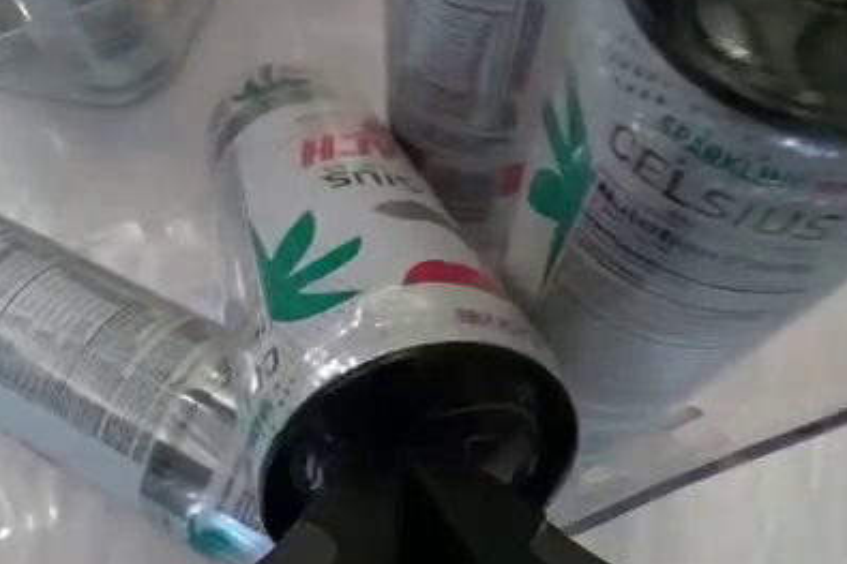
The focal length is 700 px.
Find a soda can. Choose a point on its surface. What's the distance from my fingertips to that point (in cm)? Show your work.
Where the fingertips would meet: at (410, 467), depth ≈ 11.0 cm
Soda can: at (80, 363), depth ≈ 17.7 cm
Forward = object depth − fingertip depth = 17.7 − 11.0 = 6.7 cm
Right of the fingertips ≈ -7.8 cm
Down from the fingertips ≈ -1.5 cm
Total distance = √(forward² + right² + down²) = √(6.7² + (-7.8)² + (-1.5)²) = 10.4 cm
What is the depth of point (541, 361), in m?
0.10
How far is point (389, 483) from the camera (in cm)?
8.4
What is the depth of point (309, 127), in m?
0.16
